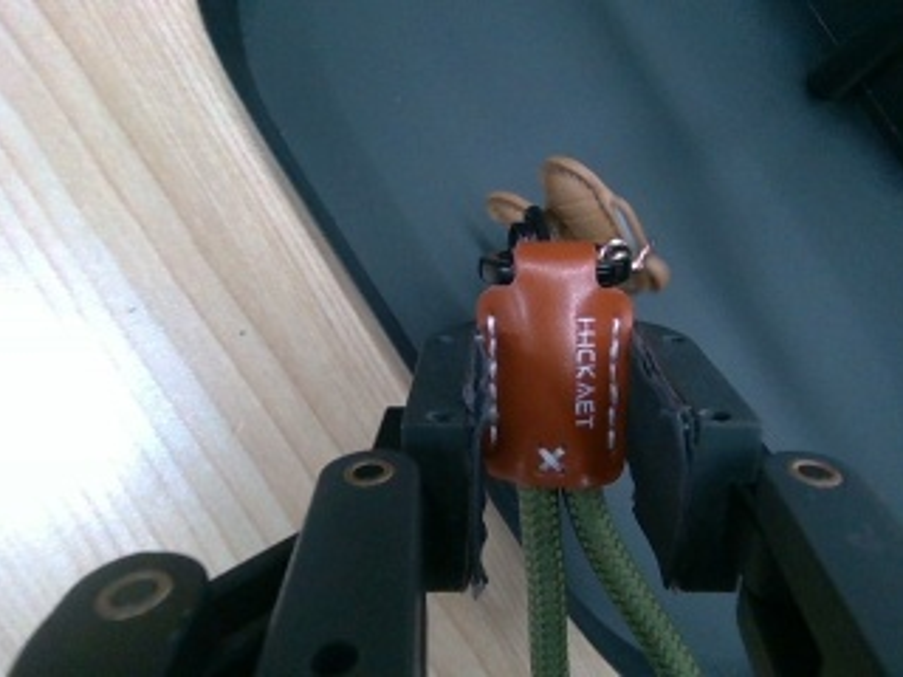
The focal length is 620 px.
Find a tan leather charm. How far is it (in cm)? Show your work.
Pixel: (554, 320)
Endpoints: (489, 363), (627, 363)
Apparent span = 627 - 489 = 138 px
Actual span: about 2.1 cm
Depth = focal length * actual span / apparent span = 620 * 2.1 / 138 = 9.4 cm
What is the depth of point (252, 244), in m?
0.17
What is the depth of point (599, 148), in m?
0.17
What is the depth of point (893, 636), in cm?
4.7
